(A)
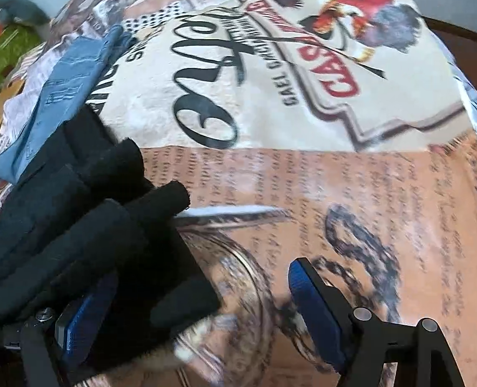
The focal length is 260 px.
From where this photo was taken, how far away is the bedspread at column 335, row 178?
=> 0.185 meters
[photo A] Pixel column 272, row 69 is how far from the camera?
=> 0.210 meters
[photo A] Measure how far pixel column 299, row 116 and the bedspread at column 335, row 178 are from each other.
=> 0.059 meters
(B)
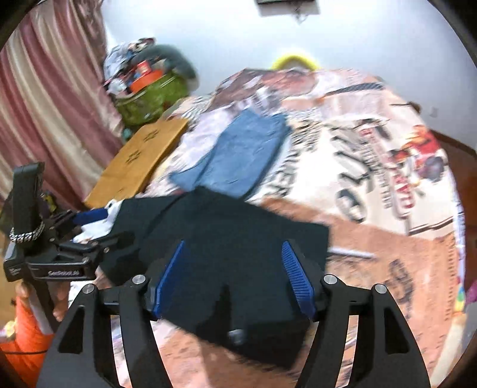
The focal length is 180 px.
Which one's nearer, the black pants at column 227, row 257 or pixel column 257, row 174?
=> the black pants at column 227, row 257
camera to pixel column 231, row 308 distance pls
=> 0.186 meters
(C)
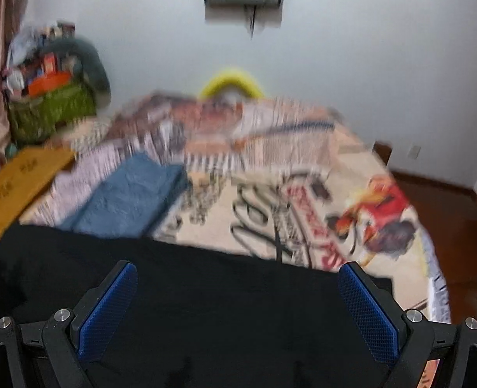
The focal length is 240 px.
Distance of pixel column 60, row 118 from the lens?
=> 1.111 meters
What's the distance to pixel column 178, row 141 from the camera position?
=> 0.581 meters
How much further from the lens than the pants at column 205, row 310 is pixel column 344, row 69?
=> 0.914 meters
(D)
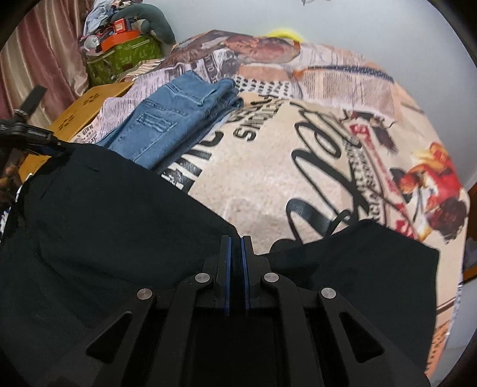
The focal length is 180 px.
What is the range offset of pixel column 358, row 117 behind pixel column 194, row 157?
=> 0.070 meters
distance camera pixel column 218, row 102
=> 0.259 meters
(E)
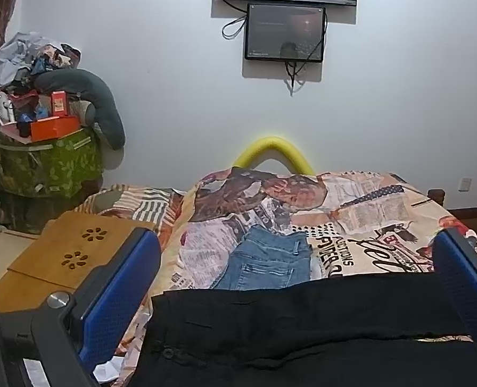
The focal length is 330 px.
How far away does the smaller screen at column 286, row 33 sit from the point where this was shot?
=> 1.446 meters
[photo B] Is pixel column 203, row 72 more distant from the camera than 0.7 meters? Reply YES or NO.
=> YES
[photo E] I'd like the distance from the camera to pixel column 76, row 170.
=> 1.531 meters
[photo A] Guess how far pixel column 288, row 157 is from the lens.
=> 0.196 meters
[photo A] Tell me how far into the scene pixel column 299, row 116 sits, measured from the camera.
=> 0.200 meters
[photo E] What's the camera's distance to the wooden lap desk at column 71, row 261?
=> 0.770 meters
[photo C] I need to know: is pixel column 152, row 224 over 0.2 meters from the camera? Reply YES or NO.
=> YES
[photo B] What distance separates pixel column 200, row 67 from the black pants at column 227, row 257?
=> 1.621 meters
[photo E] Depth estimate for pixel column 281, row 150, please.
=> 1.732 meters
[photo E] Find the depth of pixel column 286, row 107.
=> 1.663 meters
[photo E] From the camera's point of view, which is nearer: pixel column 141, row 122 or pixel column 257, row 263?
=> pixel column 257, row 263
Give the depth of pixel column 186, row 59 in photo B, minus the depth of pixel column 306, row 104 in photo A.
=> 0.992 meters
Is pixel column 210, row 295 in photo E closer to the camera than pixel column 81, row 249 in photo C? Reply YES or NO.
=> NO
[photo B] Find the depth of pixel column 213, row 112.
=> 0.589 meters
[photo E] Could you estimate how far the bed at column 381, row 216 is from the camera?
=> 0.860 meters
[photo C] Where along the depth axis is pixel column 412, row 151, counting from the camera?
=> 1.360 meters
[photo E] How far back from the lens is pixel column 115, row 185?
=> 1.257 meters
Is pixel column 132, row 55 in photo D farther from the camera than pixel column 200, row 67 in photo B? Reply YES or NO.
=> NO
